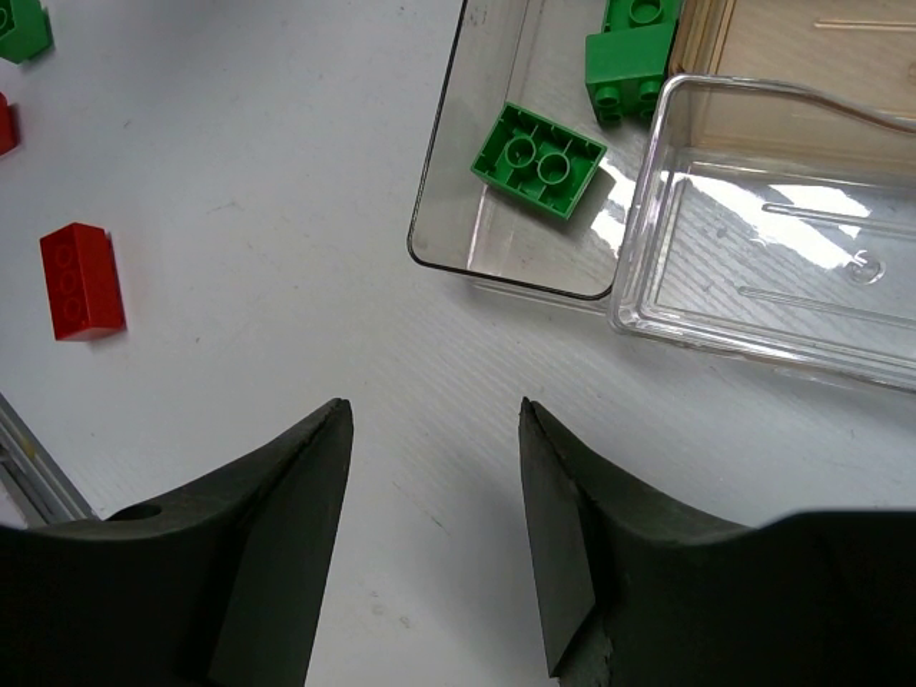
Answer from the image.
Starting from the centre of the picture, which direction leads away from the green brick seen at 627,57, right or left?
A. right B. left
B
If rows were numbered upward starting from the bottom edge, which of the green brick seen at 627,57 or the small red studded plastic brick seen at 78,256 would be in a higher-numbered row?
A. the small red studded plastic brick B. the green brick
B
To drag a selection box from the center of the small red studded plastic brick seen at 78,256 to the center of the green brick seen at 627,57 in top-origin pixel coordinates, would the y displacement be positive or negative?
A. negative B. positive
A
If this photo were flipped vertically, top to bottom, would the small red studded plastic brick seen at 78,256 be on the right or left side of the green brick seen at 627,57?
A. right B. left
B
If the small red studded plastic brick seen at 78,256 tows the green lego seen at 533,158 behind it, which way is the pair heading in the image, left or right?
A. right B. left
B
